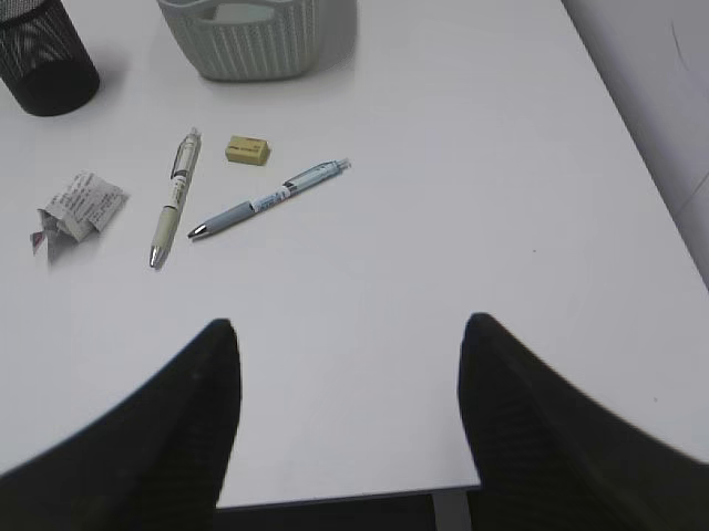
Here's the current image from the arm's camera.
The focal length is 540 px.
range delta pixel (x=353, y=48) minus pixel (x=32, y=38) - 0.096 meters
